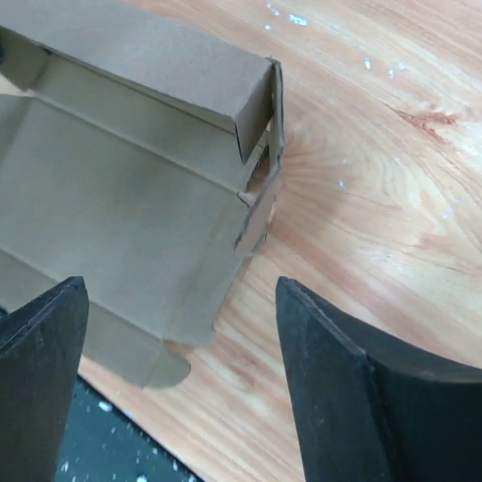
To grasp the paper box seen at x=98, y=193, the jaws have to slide left.
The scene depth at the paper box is 0.23 m.
